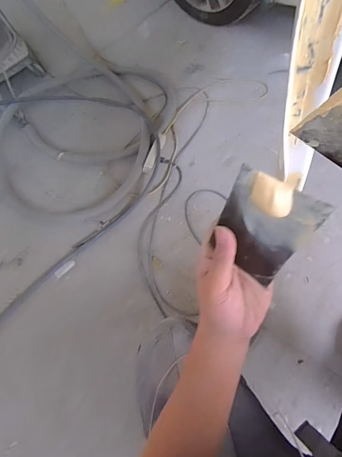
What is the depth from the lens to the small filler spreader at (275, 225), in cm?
25.7
